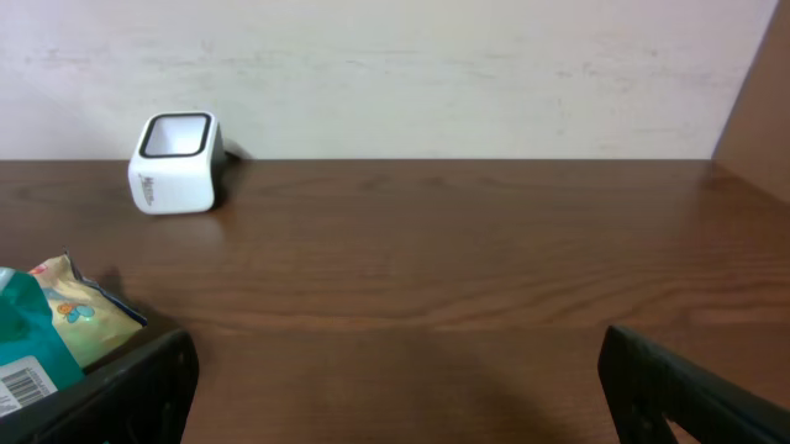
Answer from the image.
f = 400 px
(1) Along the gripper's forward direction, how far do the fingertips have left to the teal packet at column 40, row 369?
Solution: Close to 2.6 inches.
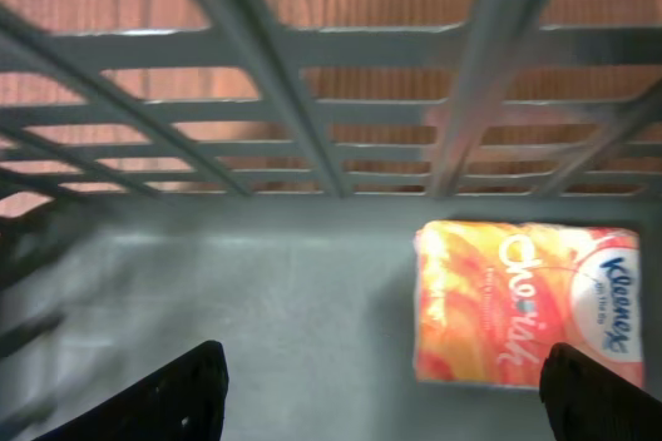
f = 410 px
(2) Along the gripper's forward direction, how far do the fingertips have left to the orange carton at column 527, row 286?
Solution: Close to 1.3 inches.
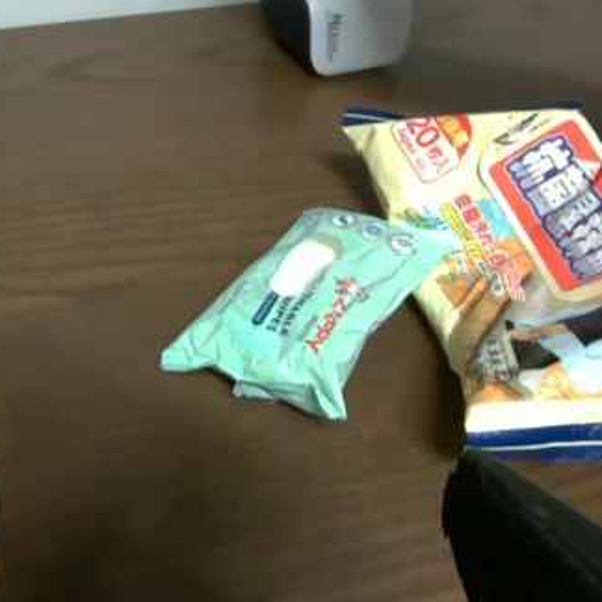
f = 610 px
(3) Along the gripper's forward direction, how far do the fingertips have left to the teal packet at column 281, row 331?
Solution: Close to 5.4 inches.
